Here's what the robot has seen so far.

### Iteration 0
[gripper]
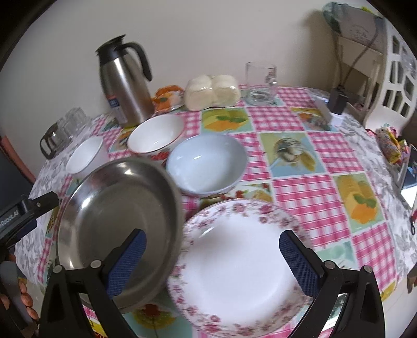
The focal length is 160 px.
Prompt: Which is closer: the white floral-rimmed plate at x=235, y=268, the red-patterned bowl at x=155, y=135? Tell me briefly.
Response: It's the white floral-rimmed plate.

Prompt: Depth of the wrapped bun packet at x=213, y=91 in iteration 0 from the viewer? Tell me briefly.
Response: Roughly 35.3 cm.

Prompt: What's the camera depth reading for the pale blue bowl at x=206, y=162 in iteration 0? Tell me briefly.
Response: Roughly 26.3 cm.


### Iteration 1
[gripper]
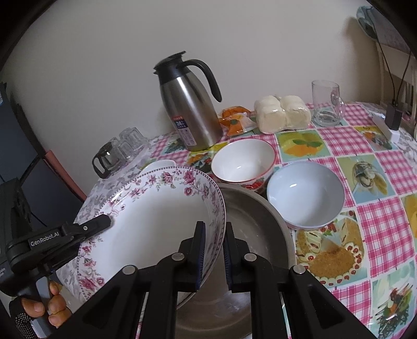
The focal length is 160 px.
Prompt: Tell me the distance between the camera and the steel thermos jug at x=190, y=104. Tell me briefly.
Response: Somewhere near 36.2 cm.

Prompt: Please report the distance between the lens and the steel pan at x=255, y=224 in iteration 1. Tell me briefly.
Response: It's roughly 19.8 cm from the lens.

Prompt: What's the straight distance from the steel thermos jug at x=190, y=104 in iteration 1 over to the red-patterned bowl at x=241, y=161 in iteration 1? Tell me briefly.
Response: Around 19.7 cm, point to point.


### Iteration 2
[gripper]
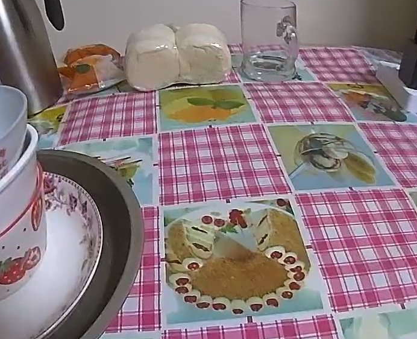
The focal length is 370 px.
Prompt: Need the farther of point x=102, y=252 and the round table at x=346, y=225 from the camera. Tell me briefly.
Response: Farther: the round table at x=346, y=225

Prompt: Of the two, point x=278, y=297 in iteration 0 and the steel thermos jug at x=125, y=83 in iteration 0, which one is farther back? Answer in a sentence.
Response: The steel thermos jug at x=125, y=83 in iteration 0 is more distant.

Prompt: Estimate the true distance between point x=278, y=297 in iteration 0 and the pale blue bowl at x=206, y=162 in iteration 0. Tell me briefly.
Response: Roughly 22.8 cm.

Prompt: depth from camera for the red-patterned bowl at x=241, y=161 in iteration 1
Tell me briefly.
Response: The depth is 31.8 cm.

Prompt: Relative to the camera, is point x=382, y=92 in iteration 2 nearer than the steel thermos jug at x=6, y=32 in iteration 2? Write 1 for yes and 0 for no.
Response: 0

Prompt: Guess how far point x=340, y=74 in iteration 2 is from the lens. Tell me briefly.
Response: It's roughly 56.6 cm from the lens.

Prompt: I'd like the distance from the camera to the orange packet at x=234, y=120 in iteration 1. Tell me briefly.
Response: Approximately 41.1 cm.

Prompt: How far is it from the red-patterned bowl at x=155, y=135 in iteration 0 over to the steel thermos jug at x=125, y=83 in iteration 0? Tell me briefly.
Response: About 18.9 cm.

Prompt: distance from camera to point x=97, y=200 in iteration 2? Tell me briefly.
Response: About 25.8 cm.

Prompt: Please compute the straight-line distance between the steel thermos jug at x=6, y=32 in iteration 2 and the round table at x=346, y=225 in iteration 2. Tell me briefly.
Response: 47.0 cm or so.

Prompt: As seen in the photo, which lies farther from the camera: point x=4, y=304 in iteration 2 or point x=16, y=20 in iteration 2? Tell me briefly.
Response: It would be point x=16, y=20 in iteration 2.

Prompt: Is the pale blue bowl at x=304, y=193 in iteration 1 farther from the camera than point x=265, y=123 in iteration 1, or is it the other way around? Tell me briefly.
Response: Probably point x=265, y=123 in iteration 1.

